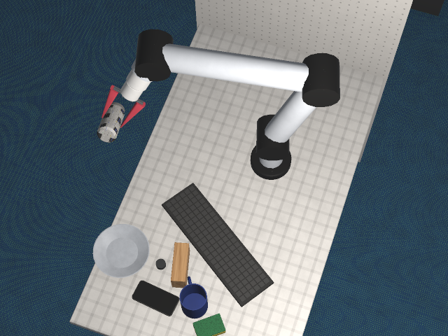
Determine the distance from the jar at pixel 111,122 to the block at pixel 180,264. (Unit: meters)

0.49

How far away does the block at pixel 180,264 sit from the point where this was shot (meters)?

2.62

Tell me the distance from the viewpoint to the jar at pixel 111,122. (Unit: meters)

2.58

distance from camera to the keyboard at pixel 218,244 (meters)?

2.71

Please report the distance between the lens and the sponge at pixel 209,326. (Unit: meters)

2.58

